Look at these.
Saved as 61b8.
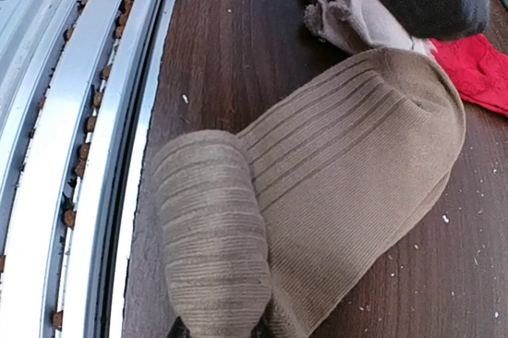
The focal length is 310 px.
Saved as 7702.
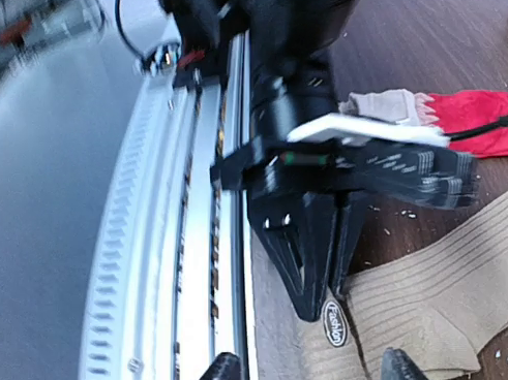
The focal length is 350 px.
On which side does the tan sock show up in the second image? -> right
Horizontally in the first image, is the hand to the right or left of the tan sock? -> left
